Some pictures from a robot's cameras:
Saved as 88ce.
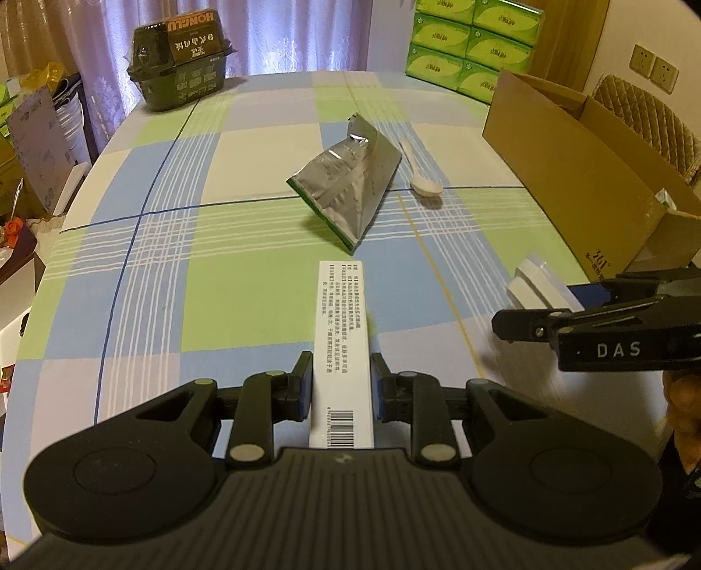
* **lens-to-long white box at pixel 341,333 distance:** 155 millimeters.
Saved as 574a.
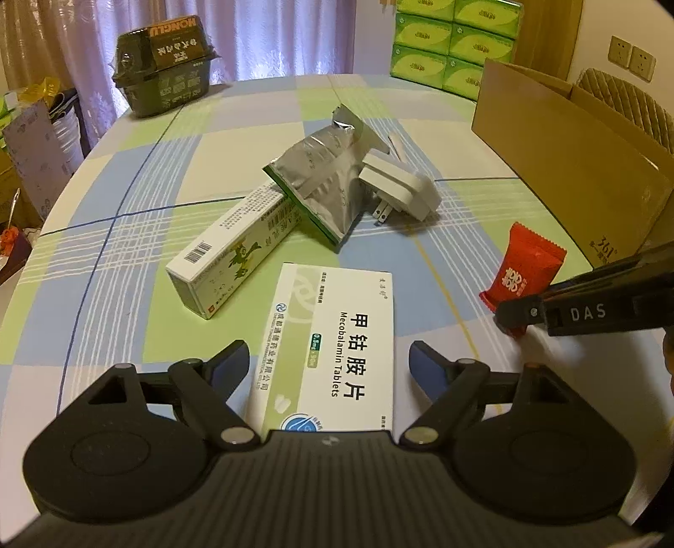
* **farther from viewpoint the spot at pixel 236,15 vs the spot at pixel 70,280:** The spot at pixel 236,15.
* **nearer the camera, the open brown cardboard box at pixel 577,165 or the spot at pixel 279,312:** The spot at pixel 279,312.
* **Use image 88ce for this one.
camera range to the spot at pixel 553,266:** 301 millimeters.
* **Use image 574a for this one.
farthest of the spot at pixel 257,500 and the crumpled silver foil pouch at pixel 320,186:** The crumpled silver foil pouch at pixel 320,186.
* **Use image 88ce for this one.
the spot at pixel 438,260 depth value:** 293 millimeters.
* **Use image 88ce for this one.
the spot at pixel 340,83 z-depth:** 567 millimeters.
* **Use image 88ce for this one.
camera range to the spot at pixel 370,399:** 133 millimeters.
